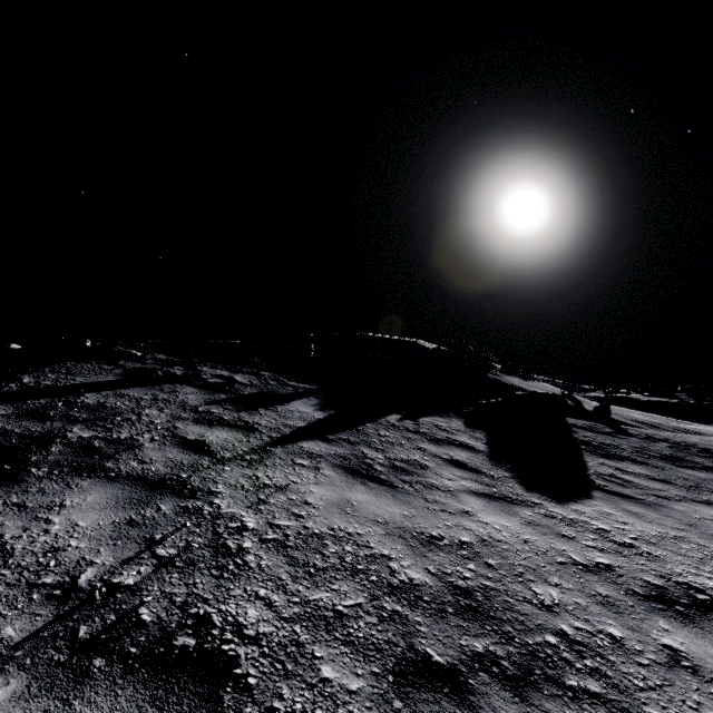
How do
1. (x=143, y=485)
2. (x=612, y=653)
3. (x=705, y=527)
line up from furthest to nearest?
(x=705, y=527) > (x=143, y=485) > (x=612, y=653)

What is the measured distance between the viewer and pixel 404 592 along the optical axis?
2.69 metres

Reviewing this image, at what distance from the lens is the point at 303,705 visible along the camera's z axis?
5.92 ft

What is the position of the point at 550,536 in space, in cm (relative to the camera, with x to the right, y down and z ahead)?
(209, 194, 384)

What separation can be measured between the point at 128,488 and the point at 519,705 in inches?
146

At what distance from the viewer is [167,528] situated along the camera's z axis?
3.11 meters

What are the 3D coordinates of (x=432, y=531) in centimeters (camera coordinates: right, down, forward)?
(77, 176, 358)

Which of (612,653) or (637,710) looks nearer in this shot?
(637,710)

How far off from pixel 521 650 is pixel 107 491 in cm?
379

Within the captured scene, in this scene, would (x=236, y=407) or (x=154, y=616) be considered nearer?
(x=154, y=616)

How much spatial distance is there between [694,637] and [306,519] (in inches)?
123

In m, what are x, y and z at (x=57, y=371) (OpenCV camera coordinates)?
(-6.07, 0.31, 7.23)

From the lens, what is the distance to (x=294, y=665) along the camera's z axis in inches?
79.0

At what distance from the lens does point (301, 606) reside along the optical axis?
2.43 m

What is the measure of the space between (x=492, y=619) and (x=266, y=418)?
491 cm

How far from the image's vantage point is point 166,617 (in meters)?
2.22

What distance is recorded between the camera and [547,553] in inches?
136

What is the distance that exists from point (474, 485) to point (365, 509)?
2.11m

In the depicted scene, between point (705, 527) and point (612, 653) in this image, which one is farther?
point (705, 527)

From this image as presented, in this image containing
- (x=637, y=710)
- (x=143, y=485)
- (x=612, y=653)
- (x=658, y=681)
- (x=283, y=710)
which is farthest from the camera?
(x=143, y=485)

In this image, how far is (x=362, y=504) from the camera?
3980 mm

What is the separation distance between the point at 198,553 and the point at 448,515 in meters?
2.58

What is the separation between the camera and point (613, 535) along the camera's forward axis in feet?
13.5
